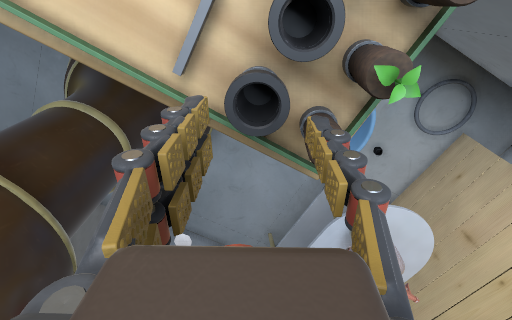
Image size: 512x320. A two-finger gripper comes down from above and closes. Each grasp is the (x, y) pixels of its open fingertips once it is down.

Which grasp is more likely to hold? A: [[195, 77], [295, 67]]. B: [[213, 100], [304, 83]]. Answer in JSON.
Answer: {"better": "B", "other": "blocked"}

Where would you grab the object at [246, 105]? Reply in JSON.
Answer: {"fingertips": [[216, 90], [300, 98]]}

